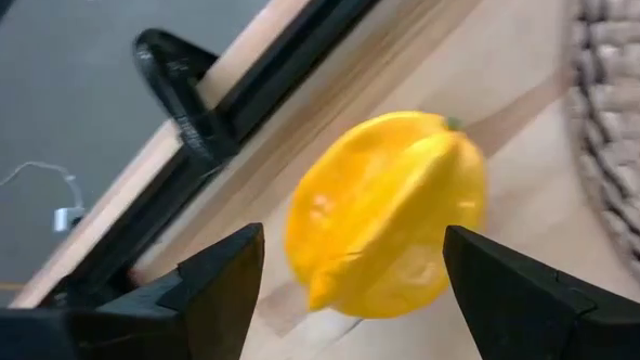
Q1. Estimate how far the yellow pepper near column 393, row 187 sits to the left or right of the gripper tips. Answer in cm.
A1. Right by 1.5 centimeters

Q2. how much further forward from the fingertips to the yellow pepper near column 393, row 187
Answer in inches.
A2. 1.3 inches

